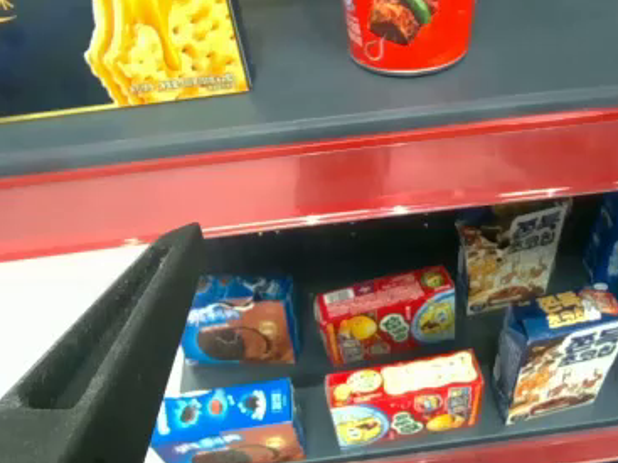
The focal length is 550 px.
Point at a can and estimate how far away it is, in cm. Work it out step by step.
Pixel: (410, 5)
Edges: (346, 22), (470, 22)
Apparent size = 470 − 346 = 124 px
Real size ≈ 6.4 cm
Distance from the camera = focal length × real size ÷ apparent size = 550 × 6.4 ÷ 124 = 28.4 cm
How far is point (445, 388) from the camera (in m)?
0.517
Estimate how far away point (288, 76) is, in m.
0.299
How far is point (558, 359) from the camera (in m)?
0.506
